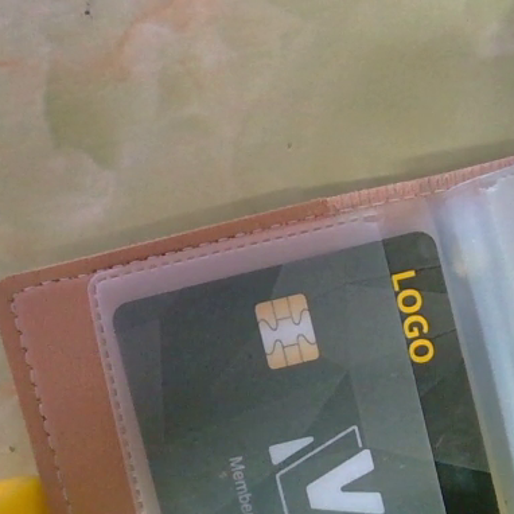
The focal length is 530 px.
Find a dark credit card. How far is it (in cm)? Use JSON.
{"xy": [306, 415], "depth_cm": 8.7}
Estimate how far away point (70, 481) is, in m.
0.088
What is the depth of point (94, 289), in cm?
8.8
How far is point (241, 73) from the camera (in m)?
0.096
